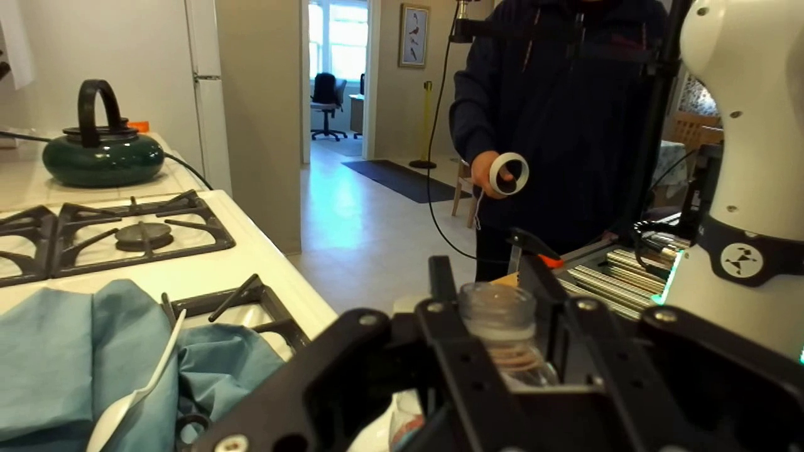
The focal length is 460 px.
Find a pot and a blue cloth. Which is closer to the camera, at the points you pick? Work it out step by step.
Pot: pixel (102, 156), depth ≈ 90.6 cm
Blue cloth: pixel (82, 341), depth ≈ 31.3 cm
Depths: 31.3 < 90.6
Answer: blue cloth
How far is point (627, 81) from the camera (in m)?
1.075
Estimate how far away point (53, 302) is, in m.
0.337
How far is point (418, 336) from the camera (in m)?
0.120
